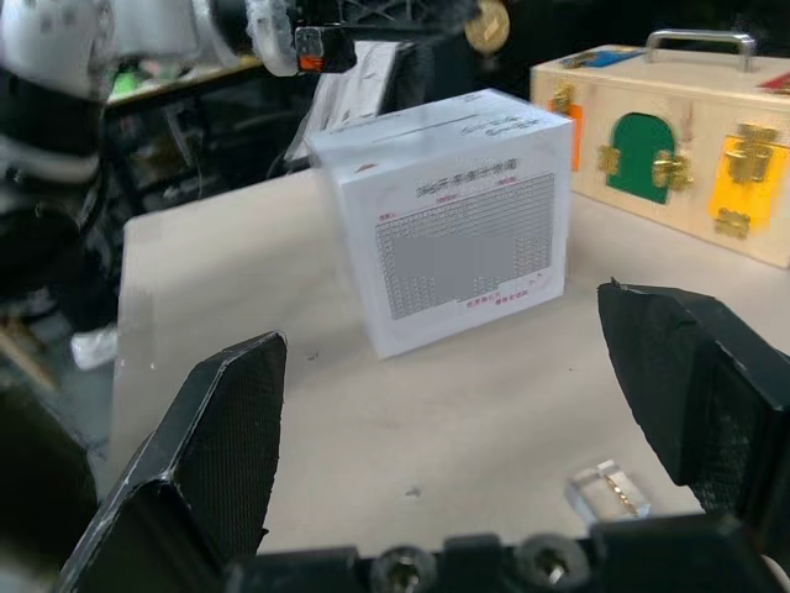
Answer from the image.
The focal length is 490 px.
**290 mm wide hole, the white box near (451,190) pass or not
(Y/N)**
Y

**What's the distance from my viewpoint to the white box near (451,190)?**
about 319 mm

